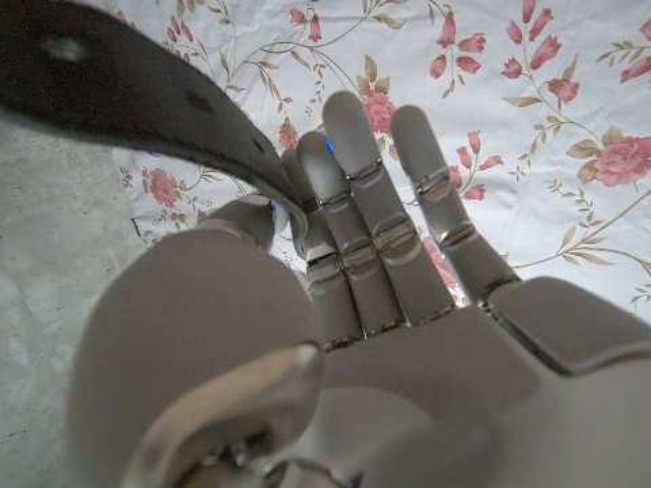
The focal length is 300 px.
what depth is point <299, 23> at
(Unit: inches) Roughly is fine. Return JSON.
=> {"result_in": 16}
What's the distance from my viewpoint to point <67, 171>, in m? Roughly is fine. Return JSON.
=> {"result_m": 0.78}
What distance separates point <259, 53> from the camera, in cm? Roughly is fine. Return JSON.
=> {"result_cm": 44}
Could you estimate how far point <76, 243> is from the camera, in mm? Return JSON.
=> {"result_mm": 836}
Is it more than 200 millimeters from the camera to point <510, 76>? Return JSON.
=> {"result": true}
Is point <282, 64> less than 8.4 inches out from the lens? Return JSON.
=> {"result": false}
